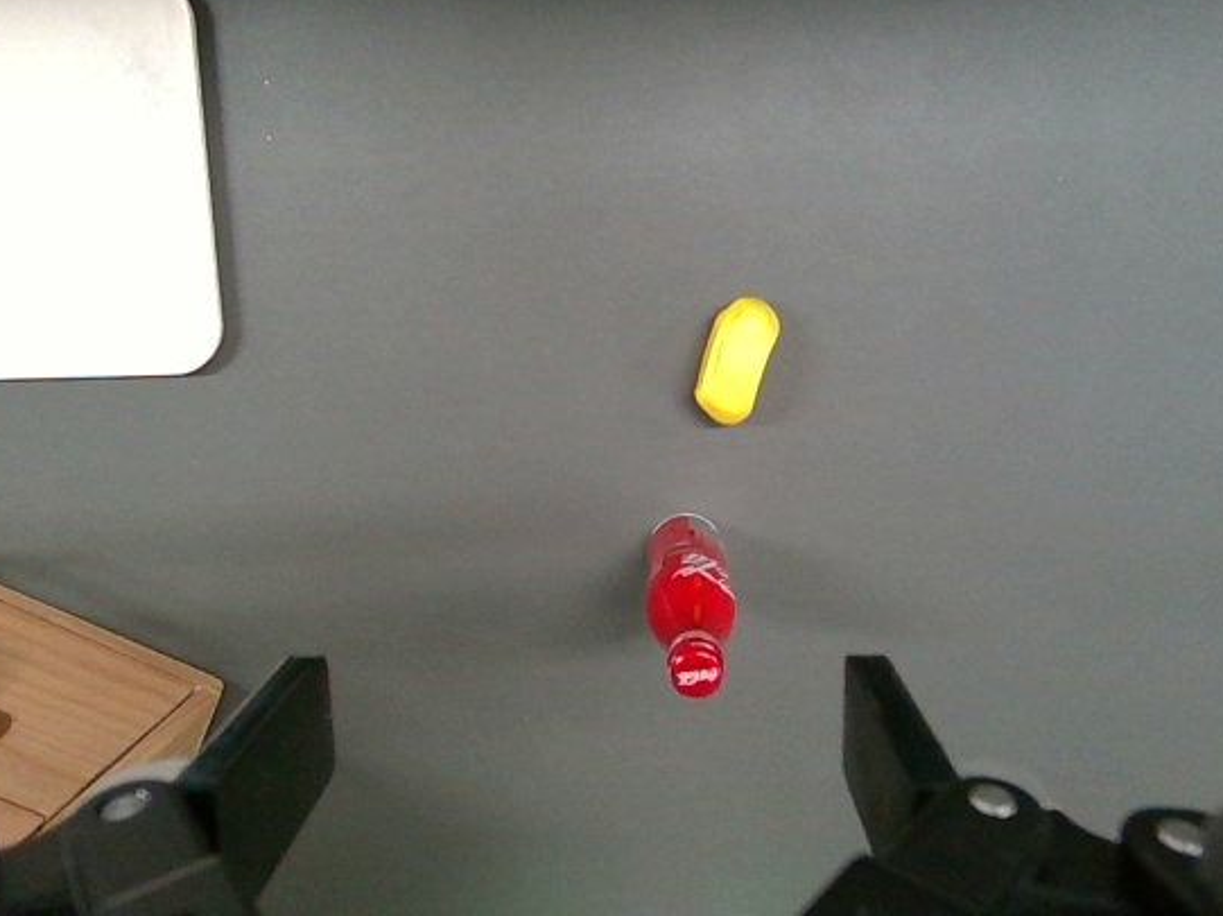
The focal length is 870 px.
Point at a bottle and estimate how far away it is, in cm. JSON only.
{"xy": [690, 589], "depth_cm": 49.4}
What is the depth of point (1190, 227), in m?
0.584
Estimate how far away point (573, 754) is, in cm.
64.2
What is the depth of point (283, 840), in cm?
11.9
